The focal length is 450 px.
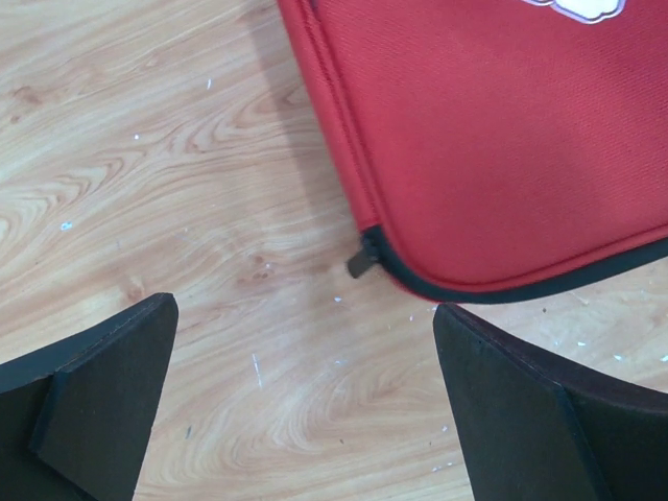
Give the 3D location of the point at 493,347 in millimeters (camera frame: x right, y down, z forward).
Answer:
(37, 22, 107)

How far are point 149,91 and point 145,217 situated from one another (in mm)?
91

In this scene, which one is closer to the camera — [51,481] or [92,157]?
[51,481]

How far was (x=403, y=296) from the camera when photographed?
28.7cm

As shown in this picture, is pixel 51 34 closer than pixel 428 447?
No

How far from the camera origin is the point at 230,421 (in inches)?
11.50

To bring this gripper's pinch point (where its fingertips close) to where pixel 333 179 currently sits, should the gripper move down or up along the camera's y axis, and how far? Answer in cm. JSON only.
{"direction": "up", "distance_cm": 6.7}

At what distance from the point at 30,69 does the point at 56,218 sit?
118 mm

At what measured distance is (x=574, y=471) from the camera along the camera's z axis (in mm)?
74

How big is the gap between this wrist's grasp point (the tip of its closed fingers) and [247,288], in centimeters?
15.6

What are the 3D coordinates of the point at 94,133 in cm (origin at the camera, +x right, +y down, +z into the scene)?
(-17.5, -8.6, 31.7)

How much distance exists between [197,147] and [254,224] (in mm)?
69

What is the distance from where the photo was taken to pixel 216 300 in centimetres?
29.9

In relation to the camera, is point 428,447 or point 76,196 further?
point 76,196

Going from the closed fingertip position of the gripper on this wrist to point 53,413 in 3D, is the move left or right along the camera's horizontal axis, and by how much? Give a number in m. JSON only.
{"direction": "left", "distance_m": 0.040}

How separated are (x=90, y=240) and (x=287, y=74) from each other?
0.182m

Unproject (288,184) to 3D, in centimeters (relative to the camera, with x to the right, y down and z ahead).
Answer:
(-3.1, -4.4, 30.0)

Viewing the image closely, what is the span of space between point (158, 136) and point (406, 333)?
21.7 centimetres

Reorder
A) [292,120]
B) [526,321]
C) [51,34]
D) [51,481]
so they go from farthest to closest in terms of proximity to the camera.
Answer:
[51,34], [292,120], [526,321], [51,481]

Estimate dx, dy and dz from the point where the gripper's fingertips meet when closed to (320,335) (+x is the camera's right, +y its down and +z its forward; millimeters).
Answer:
(1, 35, 142)

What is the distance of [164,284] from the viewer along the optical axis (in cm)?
30.4

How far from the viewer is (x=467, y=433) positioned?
121mm

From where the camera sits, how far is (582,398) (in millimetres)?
76

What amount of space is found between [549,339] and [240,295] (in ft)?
0.636

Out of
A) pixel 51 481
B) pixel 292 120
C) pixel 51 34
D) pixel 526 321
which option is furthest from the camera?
pixel 51 34

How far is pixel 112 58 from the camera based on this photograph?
320 millimetres

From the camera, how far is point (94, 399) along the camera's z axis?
0.092 meters
